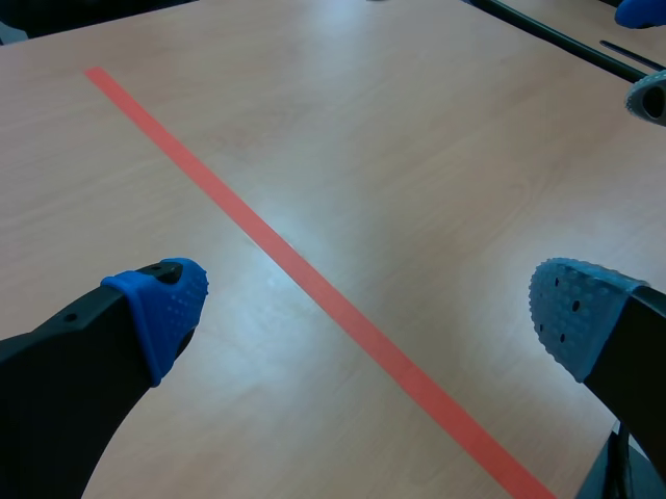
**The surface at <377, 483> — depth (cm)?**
24.0

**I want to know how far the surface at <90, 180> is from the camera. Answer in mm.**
349

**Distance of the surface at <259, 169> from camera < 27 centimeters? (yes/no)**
No.

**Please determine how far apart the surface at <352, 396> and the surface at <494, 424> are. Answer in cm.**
9.6

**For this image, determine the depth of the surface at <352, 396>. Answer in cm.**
26.9

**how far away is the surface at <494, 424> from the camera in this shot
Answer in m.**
0.267

